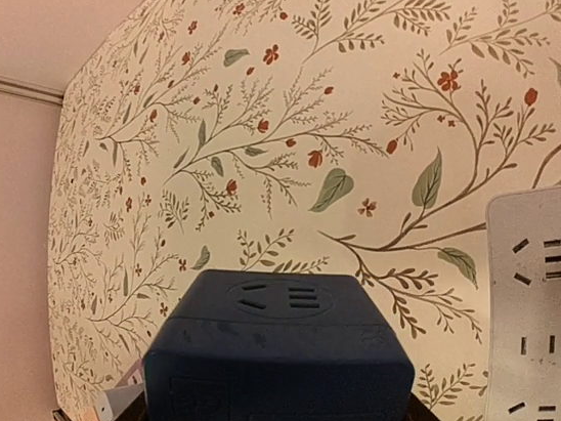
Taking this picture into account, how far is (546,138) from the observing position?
0.449ft

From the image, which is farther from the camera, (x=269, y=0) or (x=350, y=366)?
(x=269, y=0)

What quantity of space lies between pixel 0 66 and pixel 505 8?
0.827m

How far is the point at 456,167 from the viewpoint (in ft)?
0.547

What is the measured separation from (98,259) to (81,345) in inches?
6.53

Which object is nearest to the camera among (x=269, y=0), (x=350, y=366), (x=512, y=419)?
(x=350, y=366)

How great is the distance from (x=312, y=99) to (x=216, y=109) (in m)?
0.101

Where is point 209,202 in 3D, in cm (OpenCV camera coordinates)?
(-5.9, -0.7, 28.5)

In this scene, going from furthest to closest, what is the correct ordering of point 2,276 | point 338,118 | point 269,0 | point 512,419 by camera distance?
point 2,276
point 269,0
point 338,118
point 512,419

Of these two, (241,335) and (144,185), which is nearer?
(241,335)

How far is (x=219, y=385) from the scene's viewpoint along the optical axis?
0.062 meters

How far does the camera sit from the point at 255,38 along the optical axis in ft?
0.897

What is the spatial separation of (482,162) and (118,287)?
0.389 m

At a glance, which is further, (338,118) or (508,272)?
(338,118)

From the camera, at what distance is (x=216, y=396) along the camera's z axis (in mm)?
62

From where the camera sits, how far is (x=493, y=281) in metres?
0.127

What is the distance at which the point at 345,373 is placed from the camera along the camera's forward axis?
0.202 ft

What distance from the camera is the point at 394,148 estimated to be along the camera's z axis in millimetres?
190

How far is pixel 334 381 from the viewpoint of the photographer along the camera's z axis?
2.42 inches

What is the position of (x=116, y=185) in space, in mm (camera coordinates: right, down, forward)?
(-206, -32, 405)

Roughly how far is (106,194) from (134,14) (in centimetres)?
29.1

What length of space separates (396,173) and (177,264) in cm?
20.9

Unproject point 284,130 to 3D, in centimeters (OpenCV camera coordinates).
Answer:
(0.3, -5.6, 24.2)
